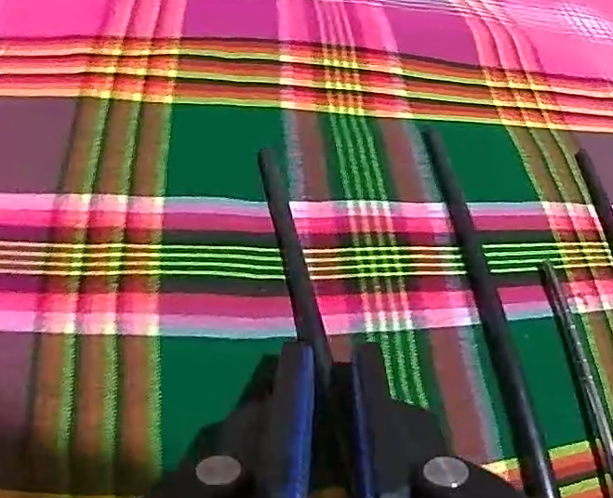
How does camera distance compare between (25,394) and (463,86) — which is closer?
(25,394)

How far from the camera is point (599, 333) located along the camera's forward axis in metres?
0.15

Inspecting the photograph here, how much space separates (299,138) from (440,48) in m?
0.08

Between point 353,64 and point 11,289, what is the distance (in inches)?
5.29

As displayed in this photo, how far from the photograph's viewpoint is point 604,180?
7.37 inches

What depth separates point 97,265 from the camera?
0.14 m

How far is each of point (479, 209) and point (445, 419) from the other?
0.223ft

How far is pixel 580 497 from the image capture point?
4.81 inches

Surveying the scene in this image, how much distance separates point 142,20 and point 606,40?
22.1 centimetres

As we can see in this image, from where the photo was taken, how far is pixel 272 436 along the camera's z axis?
0.304 feet

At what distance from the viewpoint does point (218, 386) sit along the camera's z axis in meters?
0.12

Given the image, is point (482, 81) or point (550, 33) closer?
point (482, 81)

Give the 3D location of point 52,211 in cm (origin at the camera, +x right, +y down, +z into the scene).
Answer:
(-6.7, -0.9, 14.0)

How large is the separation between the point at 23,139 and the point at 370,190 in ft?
0.34

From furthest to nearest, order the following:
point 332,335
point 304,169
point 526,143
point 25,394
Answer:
point 526,143 > point 304,169 > point 332,335 > point 25,394

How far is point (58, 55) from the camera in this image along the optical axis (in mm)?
171

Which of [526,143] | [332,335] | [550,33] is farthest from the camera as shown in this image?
[550,33]

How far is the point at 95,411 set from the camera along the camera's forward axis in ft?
0.38

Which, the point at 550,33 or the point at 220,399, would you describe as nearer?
the point at 220,399

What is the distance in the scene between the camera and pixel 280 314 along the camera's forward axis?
13.7 centimetres

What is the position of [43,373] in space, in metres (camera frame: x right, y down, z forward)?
(-0.059, 0.029, 0.117)

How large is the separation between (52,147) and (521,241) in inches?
5.53

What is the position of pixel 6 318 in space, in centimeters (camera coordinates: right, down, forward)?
(-7.1, 1.7, 12.2)
